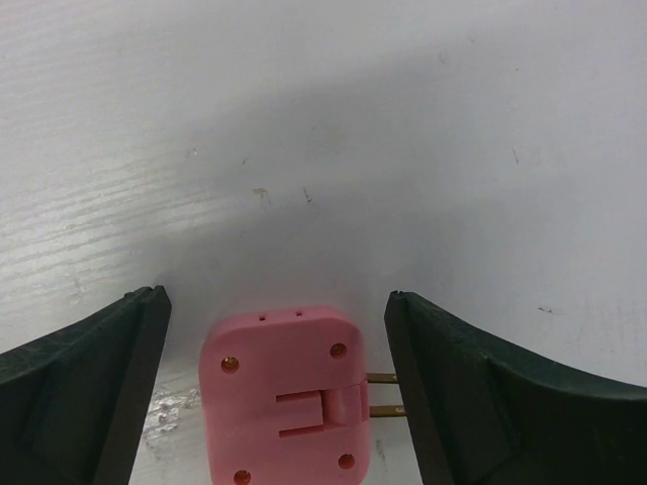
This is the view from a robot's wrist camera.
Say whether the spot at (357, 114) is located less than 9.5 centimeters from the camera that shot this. no
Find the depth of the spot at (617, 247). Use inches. 7.2 inches
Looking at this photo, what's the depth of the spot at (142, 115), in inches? 5.5 inches
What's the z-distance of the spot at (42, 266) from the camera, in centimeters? 13.8 centimeters
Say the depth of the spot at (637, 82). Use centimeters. 17.6 centimeters
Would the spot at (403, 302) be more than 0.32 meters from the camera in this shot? no
